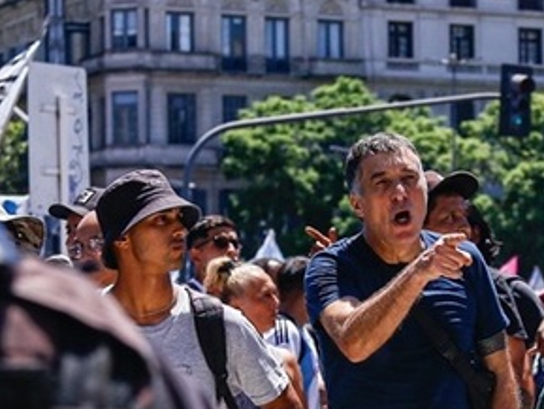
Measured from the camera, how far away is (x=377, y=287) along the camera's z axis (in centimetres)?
681

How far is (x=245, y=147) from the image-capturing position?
68183mm

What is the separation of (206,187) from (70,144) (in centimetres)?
5845

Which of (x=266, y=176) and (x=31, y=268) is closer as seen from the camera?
(x=31, y=268)

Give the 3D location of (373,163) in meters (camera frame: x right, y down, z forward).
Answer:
(0.32, -0.13, 6.87)

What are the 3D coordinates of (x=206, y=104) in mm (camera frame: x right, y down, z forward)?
(-2241, -3401, 74611)

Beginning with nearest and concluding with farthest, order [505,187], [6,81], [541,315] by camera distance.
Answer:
1. [541,315]
2. [6,81]
3. [505,187]

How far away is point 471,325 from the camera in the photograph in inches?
266

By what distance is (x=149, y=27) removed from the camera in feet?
242

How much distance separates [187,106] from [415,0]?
1005 centimetres

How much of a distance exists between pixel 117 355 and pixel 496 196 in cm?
6676

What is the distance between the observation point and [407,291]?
6.34m

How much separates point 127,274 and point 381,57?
71.1 meters

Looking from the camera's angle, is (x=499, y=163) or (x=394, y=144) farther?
(x=499, y=163)

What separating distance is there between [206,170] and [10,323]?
71.9 meters

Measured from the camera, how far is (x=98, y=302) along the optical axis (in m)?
2.25

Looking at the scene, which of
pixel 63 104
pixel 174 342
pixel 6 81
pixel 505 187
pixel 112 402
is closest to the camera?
pixel 112 402

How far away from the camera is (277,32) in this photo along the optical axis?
76286mm

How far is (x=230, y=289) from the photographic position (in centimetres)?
965

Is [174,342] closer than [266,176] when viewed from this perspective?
Yes

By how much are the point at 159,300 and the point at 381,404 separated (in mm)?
828

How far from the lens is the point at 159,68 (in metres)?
73.8

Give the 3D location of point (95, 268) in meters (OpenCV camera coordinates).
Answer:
(-0.70, 0.26, 8.72)
